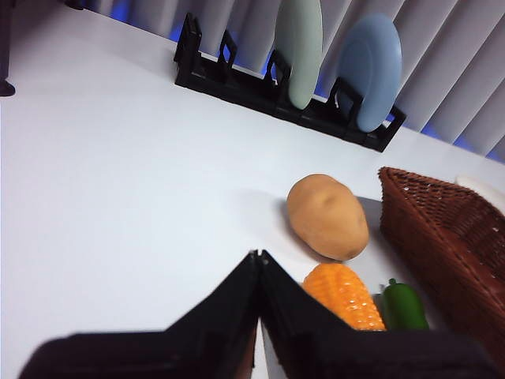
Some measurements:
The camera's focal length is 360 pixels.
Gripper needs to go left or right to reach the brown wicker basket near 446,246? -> right
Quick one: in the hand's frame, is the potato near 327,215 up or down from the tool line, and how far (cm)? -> down 5.4 cm
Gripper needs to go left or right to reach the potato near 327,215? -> right
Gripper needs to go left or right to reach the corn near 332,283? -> right
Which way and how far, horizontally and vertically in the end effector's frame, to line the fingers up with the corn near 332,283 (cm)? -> right 4.9 cm; down 7.0 cm
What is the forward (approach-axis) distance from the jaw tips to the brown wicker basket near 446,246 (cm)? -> ~16.3 cm
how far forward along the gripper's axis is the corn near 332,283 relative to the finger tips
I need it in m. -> ~0.087 m
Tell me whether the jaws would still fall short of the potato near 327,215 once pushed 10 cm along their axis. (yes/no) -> yes
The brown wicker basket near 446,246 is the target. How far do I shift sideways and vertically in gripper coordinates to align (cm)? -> right 16.4 cm; down 8.5 cm
